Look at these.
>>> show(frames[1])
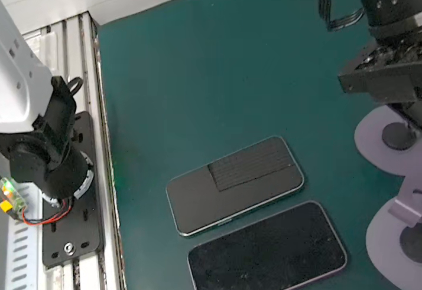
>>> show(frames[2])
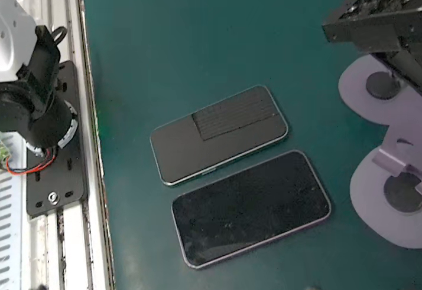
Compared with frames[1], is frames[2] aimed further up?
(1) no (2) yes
1
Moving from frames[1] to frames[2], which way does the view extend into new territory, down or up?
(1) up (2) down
2
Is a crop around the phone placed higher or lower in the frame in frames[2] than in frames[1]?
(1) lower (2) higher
2
